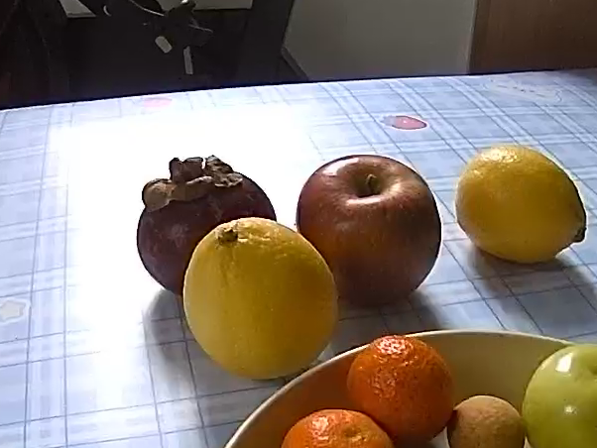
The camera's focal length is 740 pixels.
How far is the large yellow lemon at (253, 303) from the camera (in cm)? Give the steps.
Actual size: about 5.4 cm
Endpoints: (205, 352), (311, 246)
Size in pixels = sqrt((311 - 205)^2 + (352 - 246)^2) = 150 px
Distance = focal length * actual size / size in pixels = 740 * 5.4 / 150 = 26.6 cm
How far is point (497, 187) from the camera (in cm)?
33.4
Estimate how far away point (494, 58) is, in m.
0.709
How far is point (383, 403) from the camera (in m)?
0.236
